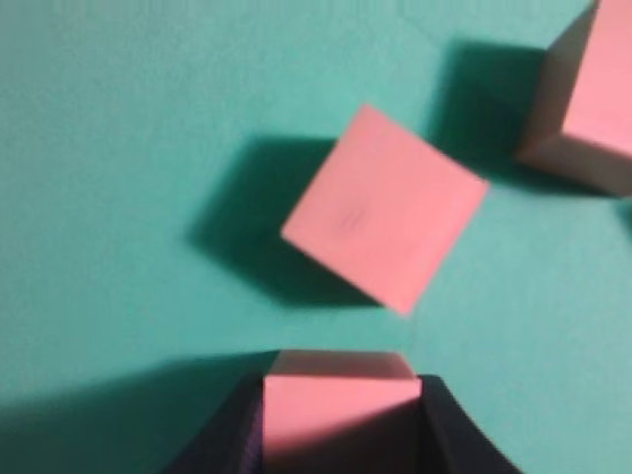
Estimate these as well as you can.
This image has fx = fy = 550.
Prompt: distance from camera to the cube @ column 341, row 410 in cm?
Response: 10.4

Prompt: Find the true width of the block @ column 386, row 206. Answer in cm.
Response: 3.0

